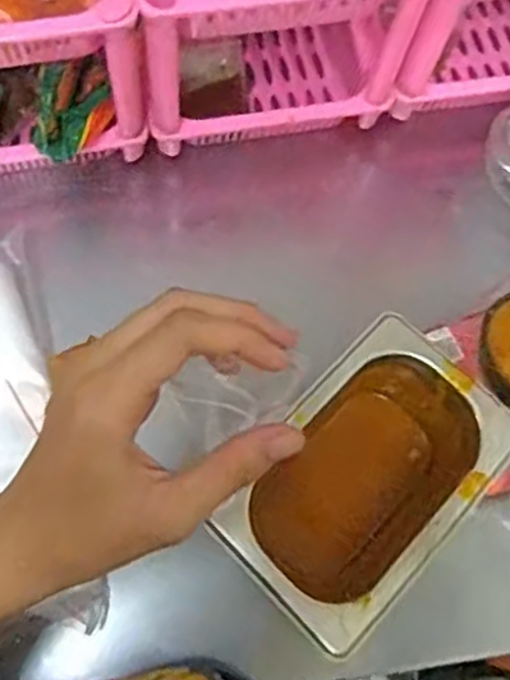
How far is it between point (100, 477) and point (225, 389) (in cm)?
51.8

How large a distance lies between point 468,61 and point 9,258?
0.453 meters

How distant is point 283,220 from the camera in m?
0.724

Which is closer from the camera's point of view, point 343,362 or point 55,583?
point 55,583

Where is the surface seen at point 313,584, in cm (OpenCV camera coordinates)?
(3.6, 15.4, 49.1)

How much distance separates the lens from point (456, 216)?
0.721 metres

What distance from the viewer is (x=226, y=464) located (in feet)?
0.890

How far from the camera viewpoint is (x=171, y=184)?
2.101ft

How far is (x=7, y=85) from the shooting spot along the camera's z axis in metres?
0.591

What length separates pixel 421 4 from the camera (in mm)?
480

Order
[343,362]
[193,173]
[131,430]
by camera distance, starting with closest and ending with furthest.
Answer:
1. [131,430]
2. [343,362]
3. [193,173]

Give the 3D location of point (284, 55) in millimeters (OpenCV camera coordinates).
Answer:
(28, -264, 646)

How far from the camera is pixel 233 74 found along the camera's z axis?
0.594 meters

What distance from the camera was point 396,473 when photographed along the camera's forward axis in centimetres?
49.7

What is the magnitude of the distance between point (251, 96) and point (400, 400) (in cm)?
30.2

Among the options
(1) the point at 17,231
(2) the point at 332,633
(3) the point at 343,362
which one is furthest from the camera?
(1) the point at 17,231

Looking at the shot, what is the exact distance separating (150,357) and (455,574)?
2.765 ft

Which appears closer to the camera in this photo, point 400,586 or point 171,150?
point 400,586

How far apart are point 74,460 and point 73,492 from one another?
0.041 ft

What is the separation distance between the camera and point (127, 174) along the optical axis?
61.7cm

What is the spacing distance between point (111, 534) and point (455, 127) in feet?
1.719

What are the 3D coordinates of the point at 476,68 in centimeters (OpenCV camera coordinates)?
(20.5, -25.3, 66.5)

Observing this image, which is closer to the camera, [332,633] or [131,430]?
[131,430]
